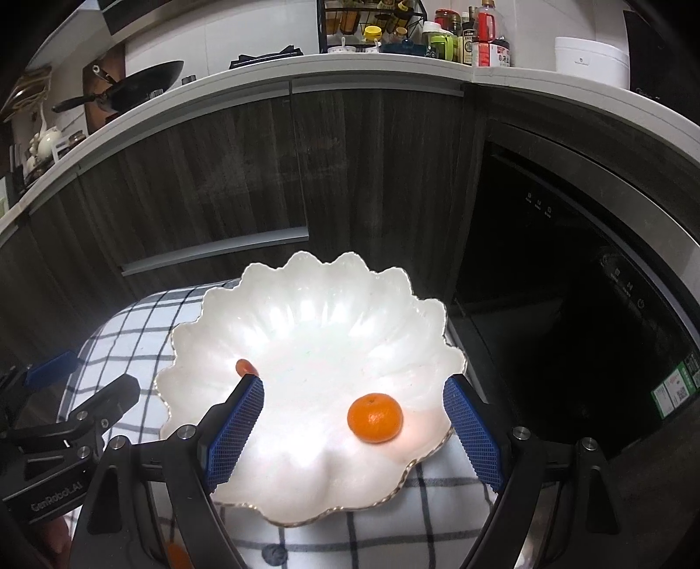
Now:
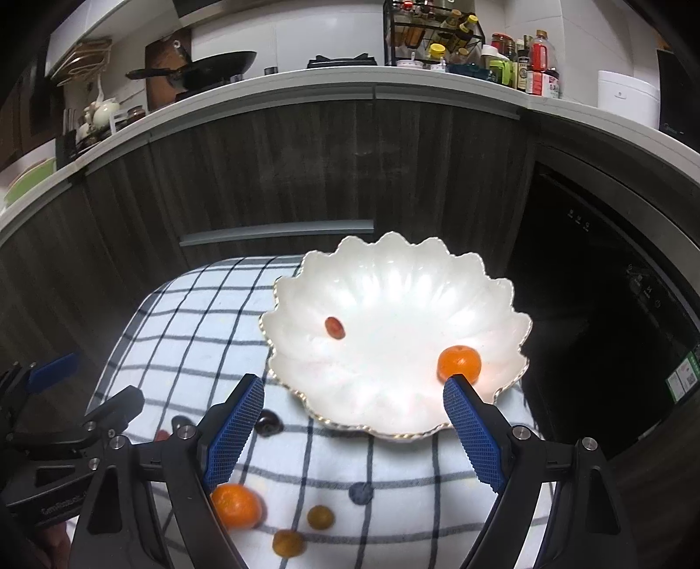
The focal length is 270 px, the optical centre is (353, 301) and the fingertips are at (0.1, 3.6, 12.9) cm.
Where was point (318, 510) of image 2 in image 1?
out of view
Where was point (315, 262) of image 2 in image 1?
[216, 300]
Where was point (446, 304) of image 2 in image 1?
[367, 334]
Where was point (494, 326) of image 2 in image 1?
[422, 361]
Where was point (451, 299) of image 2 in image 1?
[372, 327]
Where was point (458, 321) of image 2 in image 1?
[381, 353]
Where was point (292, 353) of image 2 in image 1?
[192, 412]
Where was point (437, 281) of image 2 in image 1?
[356, 306]
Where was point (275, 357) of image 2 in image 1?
[171, 421]
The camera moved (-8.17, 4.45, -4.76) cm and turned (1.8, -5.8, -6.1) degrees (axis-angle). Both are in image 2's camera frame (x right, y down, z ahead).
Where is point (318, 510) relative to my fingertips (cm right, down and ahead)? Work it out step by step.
Match in image 1: out of view, so can't triangulate
Depth by eye ≈ 17.1 cm
Right of the camera ≈ -2.9 cm
Down from the camera ≈ 17.1 cm
From the fingertips = (right, down, depth) - fingertips = (-2.9, 17.1, 17.1) - (0.1, 3.6, 12.9) = (-3.0, 13.5, 4.2) cm
Would closing now pinch that exact spot? no
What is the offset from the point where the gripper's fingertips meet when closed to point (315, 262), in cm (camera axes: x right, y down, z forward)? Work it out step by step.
Match in image 1: (216, 300)
Lens distortion: too large to triangulate
Depth by eye ≈ 35.3 cm
Right of the camera = (x - centre x) · depth / focal length = (315 - 353) · 35.3 / 270 = -5.0 cm
Down from the camera = (y - centre y) · depth / focal length = (262 - 301) · 35.3 / 270 = -5.1 cm
From the fingertips = (right, down, depth) - fingertips = (-5.0, -5.1, 35.3) - (0.1, 3.6, 12.9) = (-5.1, -8.7, 22.4) cm
Would closing now pinch that exact spot? no
